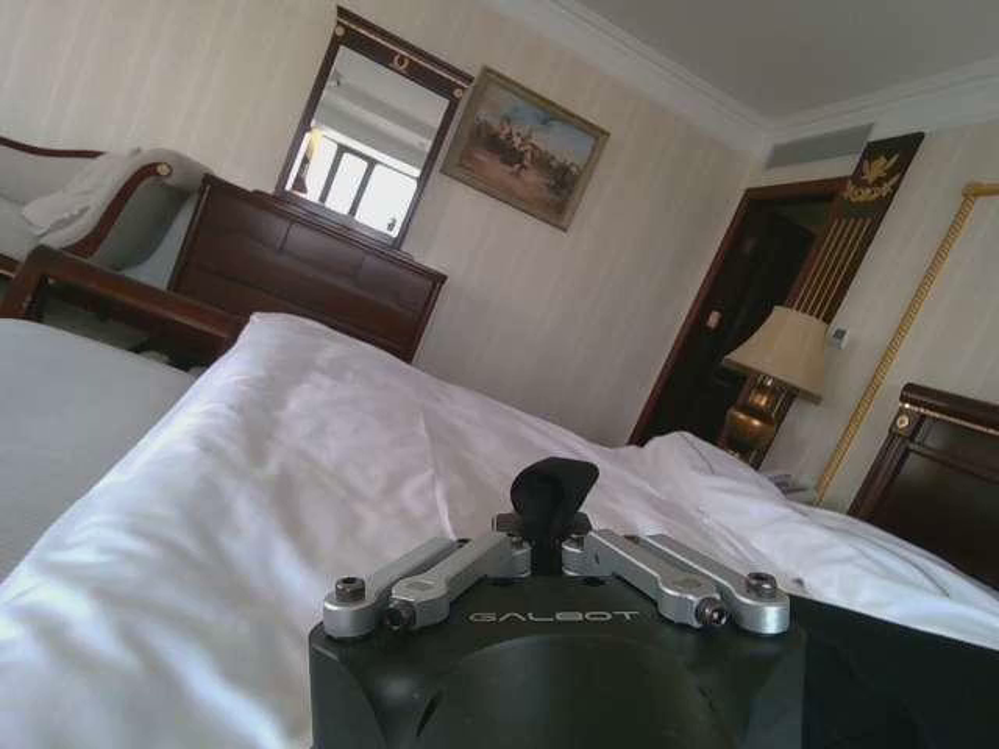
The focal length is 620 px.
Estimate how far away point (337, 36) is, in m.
3.029
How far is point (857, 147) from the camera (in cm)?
299.3
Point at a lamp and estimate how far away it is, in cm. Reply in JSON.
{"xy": [785, 351], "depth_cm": 247.8}
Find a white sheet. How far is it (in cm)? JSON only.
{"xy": [161, 609], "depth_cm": 37.2}
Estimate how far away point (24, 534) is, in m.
0.646
